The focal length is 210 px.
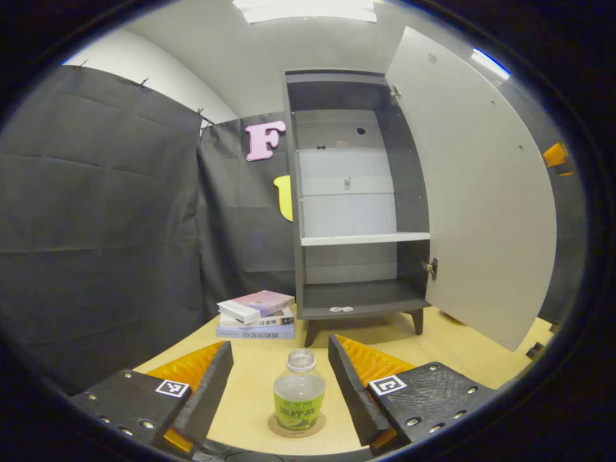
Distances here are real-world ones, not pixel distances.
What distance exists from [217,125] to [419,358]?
186.5 centimetres

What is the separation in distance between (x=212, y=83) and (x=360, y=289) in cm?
310.7

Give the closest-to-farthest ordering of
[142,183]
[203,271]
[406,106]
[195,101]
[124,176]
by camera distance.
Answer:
[406,106] → [124,176] → [142,183] → [203,271] → [195,101]

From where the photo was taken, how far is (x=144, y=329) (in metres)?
0.620

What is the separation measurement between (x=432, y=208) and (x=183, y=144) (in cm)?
143.0

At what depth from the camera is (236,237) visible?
111.8cm

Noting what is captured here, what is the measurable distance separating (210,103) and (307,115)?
2.120 m

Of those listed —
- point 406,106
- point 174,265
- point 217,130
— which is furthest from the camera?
point 217,130

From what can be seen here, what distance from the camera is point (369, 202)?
802 mm

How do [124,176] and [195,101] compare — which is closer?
[124,176]

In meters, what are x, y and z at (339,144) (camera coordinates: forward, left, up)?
(0.806, -0.146, 0.418)

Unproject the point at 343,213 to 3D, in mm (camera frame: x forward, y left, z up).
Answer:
(803, -143, 79)

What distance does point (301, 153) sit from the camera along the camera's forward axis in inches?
31.81

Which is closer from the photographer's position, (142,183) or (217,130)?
(142,183)

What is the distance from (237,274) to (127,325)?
695mm

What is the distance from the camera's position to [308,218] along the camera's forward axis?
80.6 cm

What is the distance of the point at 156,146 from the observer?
32.65 inches

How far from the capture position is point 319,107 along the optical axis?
30.59 inches

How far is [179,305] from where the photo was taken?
0.873 metres

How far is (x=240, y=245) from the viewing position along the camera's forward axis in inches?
43.74

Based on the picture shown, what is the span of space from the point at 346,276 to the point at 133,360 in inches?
42.73

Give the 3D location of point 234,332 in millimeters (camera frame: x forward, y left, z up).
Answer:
(566, 228, -381)
